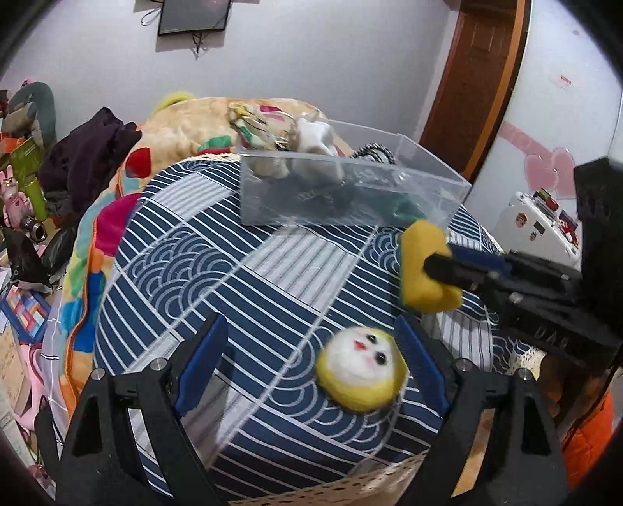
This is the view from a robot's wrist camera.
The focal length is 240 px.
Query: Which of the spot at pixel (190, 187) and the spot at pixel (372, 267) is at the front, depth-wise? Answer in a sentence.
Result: Comparing how far the spot at pixel (190, 187) and the spot at pixel (372, 267) are from the camera, the nearer is the spot at pixel (372, 267).
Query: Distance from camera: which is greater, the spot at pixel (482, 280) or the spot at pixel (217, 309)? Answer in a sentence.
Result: Seen from the camera, of the spot at pixel (482, 280) and the spot at pixel (217, 309) the further one is the spot at pixel (217, 309).
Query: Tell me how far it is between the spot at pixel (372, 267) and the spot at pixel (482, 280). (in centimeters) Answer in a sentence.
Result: The direct distance between the spot at pixel (372, 267) and the spot at pixel (482, 280) works out to 10.8 cm.
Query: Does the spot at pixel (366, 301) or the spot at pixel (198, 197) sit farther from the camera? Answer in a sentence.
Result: Comparing how far the spot at pixel (366, 301) and the spot at pixel (198, 197) are from the camera, the farther is the spot at pixel (198, 197).
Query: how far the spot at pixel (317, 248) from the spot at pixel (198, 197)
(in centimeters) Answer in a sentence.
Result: The distance of the spot at pixel (317, 248) from the spot at pixel (198, 197) is about 13.6 cm.
